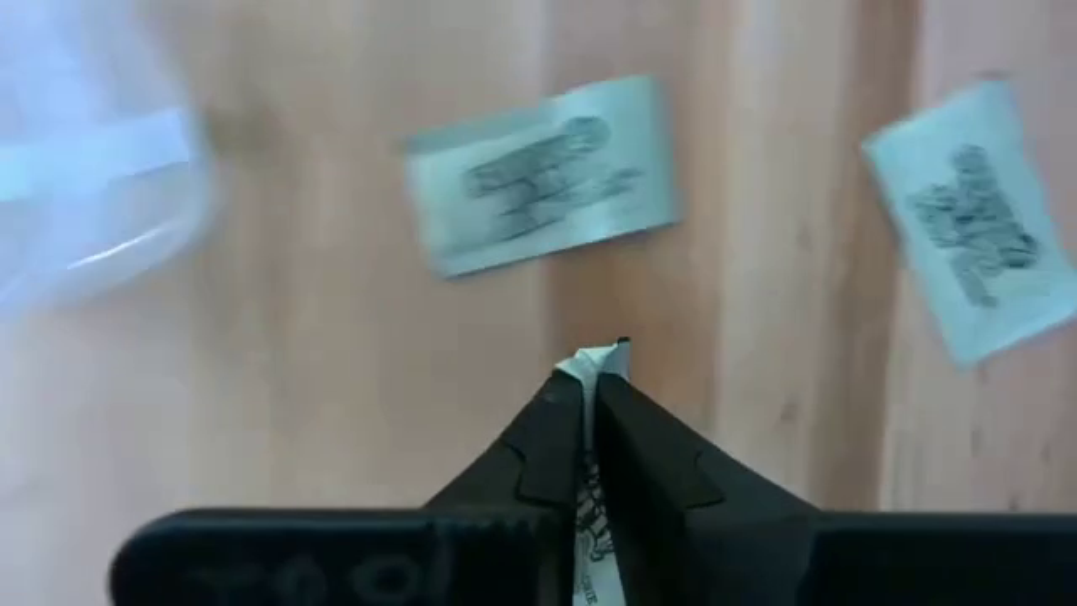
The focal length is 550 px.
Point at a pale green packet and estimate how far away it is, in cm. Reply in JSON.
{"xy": [544, 179], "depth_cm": 14.1}
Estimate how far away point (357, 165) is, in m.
0.141
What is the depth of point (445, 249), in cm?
14.3
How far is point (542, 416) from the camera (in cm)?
8.4
